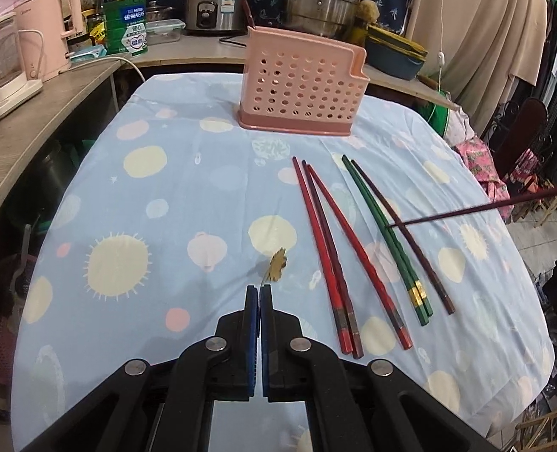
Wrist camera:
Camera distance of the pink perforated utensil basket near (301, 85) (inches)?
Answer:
roughly 12.5 inches
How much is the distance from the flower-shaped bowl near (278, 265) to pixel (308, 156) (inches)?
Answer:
roughly 6.8 inches
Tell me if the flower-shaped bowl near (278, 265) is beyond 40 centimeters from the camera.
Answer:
no
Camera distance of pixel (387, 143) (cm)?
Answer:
roughly 41.3 centimeters
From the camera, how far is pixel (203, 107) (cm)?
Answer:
roughly 37.4 centimeters
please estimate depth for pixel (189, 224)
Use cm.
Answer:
roughly 23.4 centimeters
